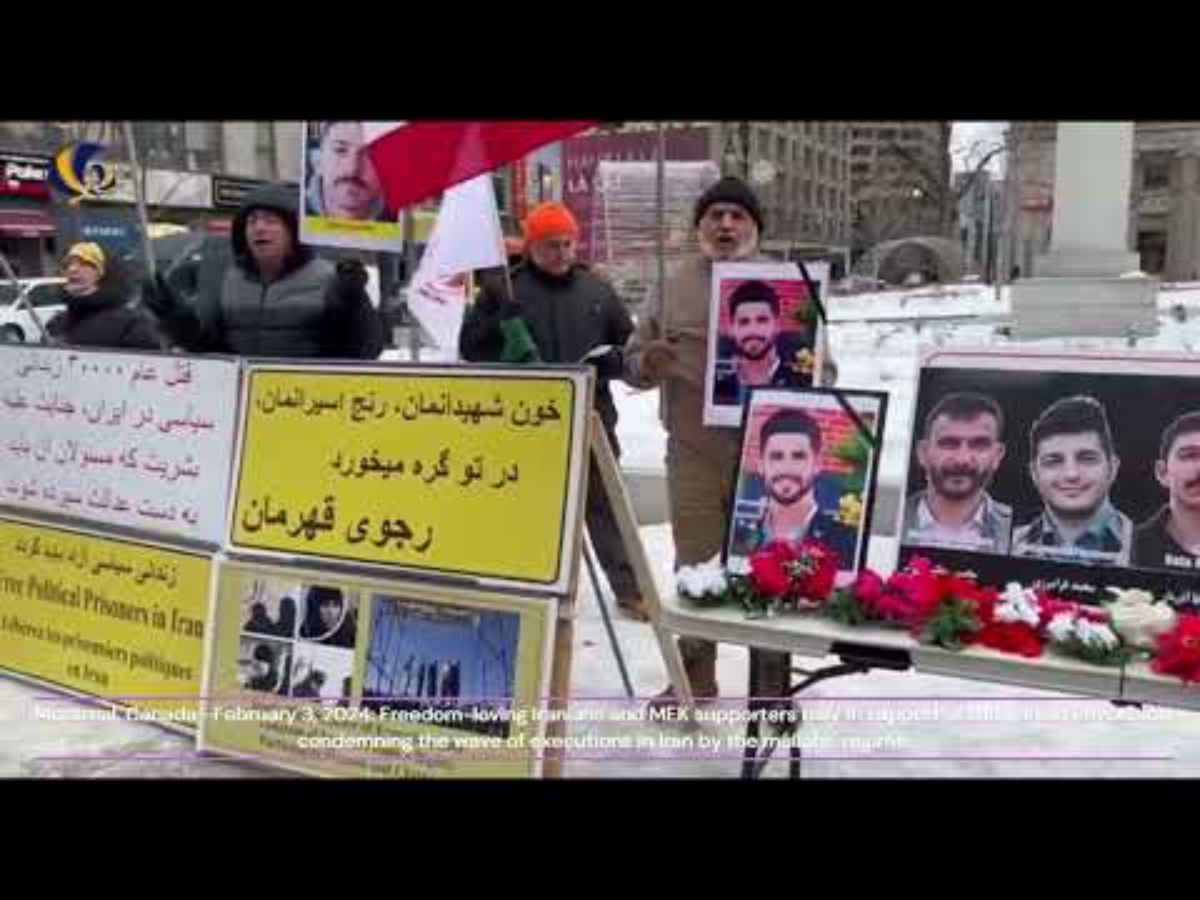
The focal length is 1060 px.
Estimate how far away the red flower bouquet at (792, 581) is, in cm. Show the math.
Edge pixels: (732, 581), (837, 574)
Physical size ~ 28.0 cm
Size in pixels = sqrt((837 - 732)**2 + (581 - 574)**2) = 105 px
Distance from the camera = focal length * physical size / size in pixels = 1060 * 28.0 / 105 = 282.7 cm
